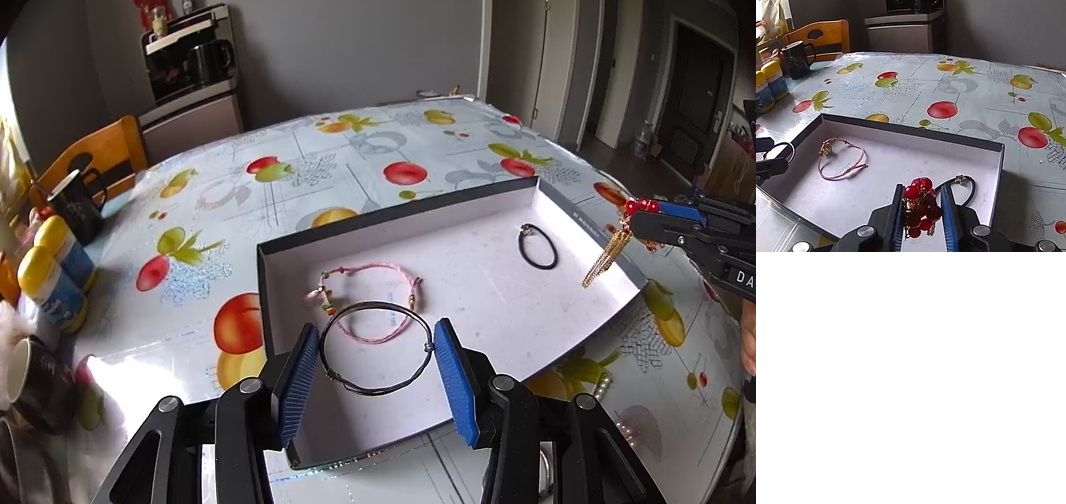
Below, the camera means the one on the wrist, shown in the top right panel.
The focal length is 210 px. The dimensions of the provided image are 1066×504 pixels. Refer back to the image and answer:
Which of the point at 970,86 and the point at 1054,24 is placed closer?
the point at 970,86

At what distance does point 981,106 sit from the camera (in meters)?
0.39

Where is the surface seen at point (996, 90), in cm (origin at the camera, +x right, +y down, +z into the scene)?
(18.2, -7.9, 42.8)

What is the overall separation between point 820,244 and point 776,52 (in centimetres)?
74.4

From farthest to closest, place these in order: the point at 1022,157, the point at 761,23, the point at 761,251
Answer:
the point at 761,23
the point at 1022,157
the point at 761,251

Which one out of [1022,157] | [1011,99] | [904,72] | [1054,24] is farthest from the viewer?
[1054,24]

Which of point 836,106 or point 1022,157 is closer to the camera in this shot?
point 1022,157

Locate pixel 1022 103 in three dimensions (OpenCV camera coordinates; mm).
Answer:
(221, -47, 380)

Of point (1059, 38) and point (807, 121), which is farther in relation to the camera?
point (1059, 38)

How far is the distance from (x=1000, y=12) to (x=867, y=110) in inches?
46.37

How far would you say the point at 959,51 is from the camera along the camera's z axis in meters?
1.39

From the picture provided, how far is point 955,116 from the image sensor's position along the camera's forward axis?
0.36 meters

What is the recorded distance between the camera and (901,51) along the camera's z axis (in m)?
1.17

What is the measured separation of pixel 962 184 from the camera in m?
0.24

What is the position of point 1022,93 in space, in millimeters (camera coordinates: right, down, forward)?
(240, -74, 413)

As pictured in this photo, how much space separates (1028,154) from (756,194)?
1.395ft

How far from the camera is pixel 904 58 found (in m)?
0.63

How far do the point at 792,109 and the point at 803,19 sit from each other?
0.92 m

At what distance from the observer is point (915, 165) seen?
0.917ft

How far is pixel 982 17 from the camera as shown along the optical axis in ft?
3.89

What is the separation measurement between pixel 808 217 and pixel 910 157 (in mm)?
161

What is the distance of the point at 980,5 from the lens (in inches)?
45.18

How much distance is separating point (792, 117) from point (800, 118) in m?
0.03
